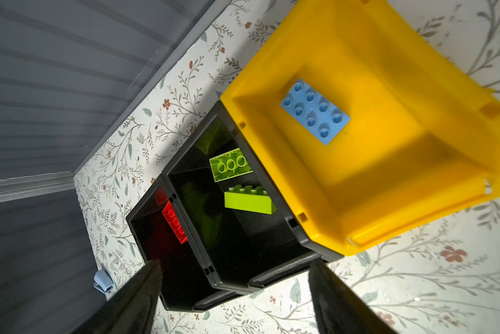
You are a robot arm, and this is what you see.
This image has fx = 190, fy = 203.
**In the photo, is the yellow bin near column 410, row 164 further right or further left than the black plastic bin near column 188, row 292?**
right

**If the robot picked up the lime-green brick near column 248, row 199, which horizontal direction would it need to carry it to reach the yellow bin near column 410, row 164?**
right

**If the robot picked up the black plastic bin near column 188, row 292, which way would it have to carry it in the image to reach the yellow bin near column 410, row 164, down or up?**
up

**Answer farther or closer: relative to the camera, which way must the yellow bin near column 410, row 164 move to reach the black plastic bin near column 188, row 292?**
farther

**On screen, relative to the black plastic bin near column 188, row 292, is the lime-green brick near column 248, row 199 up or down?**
up

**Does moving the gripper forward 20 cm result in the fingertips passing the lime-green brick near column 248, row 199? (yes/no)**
yes

